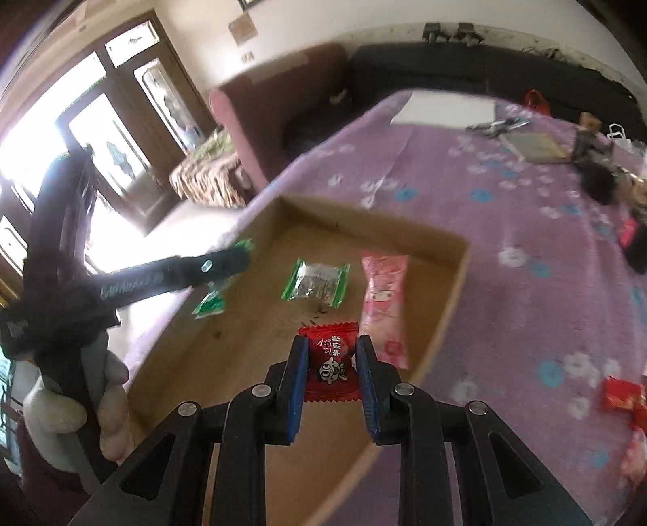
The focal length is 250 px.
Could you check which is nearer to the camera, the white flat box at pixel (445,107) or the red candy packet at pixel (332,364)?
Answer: the red candy packet
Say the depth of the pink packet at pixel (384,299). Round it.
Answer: ~17 cm
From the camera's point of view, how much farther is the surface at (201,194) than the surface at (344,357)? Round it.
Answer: ~172 cm
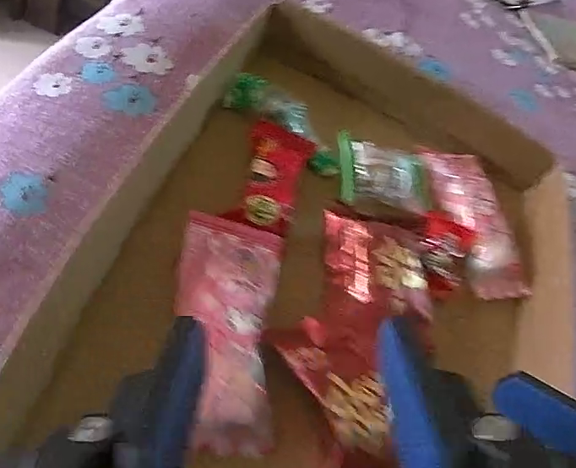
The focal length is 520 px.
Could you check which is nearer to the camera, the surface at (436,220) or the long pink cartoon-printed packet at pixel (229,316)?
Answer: the long pink cartoon-printed packet at pixel (229,316)
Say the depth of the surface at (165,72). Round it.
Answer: ~26 cm
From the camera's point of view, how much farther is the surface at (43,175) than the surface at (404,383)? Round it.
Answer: ~11 cm
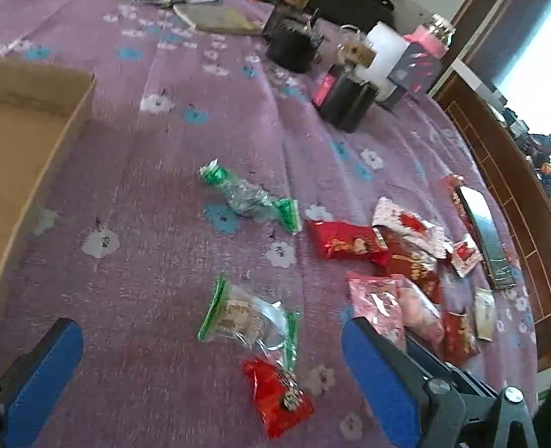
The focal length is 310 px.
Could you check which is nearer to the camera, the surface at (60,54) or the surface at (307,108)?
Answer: the surface at (60,54)
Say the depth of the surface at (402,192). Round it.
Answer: ~32 cm
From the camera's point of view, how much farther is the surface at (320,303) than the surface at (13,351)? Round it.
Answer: ~10 cm
